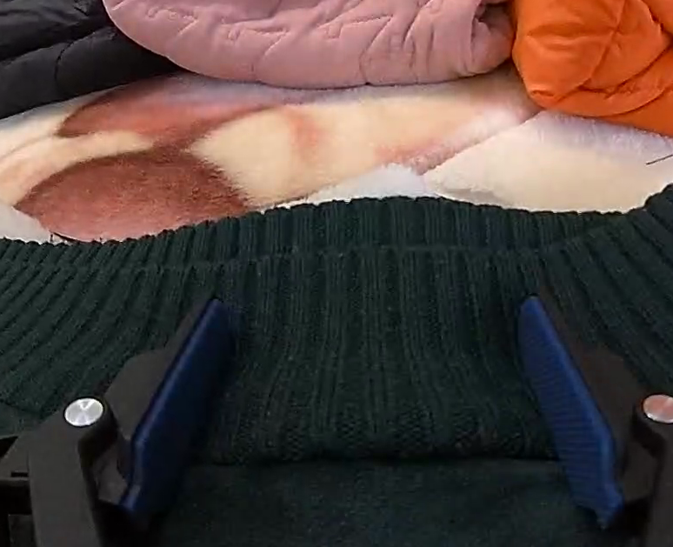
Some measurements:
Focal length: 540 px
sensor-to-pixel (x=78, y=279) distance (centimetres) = 14.7
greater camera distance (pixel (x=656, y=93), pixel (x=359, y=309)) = pixel (x=656, y=93)
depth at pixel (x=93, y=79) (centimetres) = 27.8
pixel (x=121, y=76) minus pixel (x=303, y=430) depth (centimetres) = 17.7
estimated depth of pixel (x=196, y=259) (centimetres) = 14.6
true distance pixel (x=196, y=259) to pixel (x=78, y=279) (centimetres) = 3.8
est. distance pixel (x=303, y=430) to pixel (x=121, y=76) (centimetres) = 25.7
